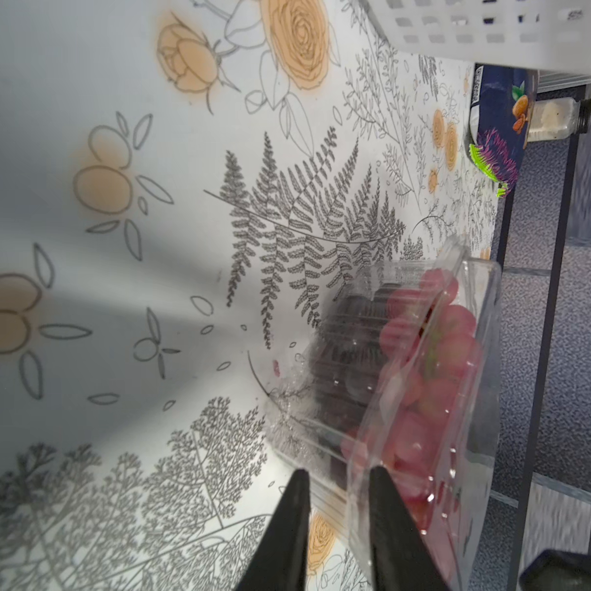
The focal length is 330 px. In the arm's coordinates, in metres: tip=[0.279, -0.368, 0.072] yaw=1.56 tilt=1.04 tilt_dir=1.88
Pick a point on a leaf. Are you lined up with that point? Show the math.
Leaf: pixel (243, 27)
Going straight down, the gripper lands at: (217, 426)
Error right in the image ≈ 0.020 m
Error up in the image ≈ 0.128 m
Image right, in the arm's axes = (cos(yaw), sin(yaw)) = (cos(1.56), sin(1.56)) = (0.011, 1.000)
Image up, in the arm's axes = (-sin(yaw), cos(yaw)) = (-1.000, 0.011)
Move = error right × image right + error up × image up = 0.020 × (0.011, 1.000) + 0.128 × (-1.000, 0.011) = (-0.128, 0.021) m
New position = tip + move = (0.279, -0.368) + (-0.128, 0.021) = (0.151, -0.347) m
Distance to move = √((-0.128)² + 0.021²) = 0.130 m
Lined up (within 0.02 m)? 0.130 ≥ 0.02, so no
